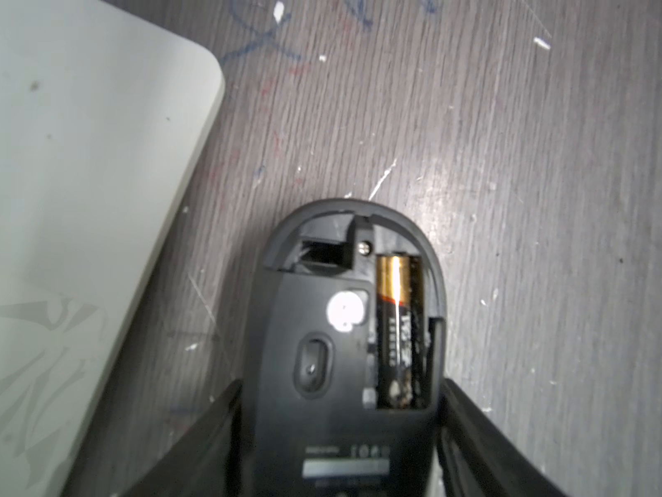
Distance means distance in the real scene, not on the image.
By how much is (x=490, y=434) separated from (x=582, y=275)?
0.295ft

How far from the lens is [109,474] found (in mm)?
93

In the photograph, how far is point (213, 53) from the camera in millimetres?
99

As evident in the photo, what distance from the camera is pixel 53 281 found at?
0.087 metres

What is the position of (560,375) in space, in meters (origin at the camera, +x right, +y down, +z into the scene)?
(0.095, 0.049, 0.115)

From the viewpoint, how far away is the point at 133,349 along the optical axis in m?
0.095

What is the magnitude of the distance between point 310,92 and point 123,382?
11.5cm

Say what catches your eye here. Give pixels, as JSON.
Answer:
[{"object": "empty pocket", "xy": [320, 251]}, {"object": "battery", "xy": [397, 327]}]

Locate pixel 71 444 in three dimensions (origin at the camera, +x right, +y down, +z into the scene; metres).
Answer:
(-0.078, 0.055, 0.087)

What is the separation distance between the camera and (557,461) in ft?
0.373

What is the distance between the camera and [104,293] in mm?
88

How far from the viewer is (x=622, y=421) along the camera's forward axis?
11.8 cm

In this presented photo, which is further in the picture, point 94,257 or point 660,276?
point 660,276

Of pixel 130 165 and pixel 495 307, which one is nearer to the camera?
pixel 130 165

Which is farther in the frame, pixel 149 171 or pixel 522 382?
pixel 522 382

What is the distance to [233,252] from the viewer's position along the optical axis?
99 millimetres

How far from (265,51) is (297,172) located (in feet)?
0.146

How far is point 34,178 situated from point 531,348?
185 millimetres
